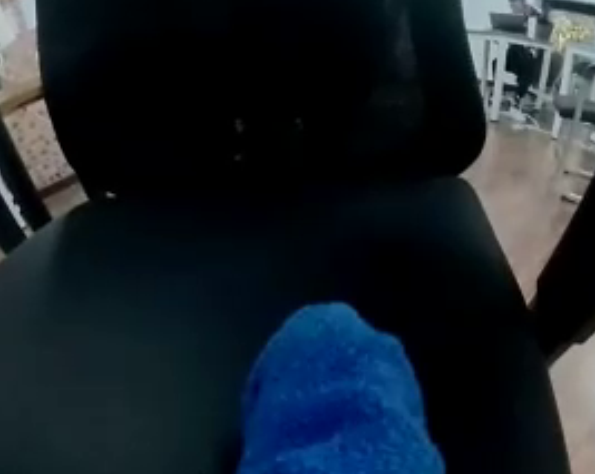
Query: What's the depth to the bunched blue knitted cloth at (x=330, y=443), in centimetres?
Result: 7.5
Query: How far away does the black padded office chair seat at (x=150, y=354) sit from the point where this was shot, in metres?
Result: 0.179
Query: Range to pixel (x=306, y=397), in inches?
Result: 3.4
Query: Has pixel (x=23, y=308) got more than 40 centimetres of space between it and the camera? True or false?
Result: False.
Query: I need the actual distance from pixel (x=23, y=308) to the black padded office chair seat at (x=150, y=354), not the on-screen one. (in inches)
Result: 6.3
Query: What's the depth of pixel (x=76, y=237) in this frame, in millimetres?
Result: 343
